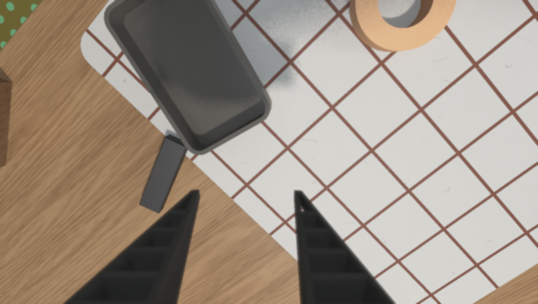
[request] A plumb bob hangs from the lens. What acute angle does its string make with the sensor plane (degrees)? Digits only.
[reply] 74
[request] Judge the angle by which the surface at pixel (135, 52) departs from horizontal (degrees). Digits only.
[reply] 90
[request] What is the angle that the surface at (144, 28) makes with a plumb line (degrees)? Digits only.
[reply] 90
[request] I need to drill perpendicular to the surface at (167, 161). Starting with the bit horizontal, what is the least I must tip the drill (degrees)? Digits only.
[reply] 90
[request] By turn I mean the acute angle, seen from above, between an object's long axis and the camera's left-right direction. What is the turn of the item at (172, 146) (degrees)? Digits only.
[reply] 64
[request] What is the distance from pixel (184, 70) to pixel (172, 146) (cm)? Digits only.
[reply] 6
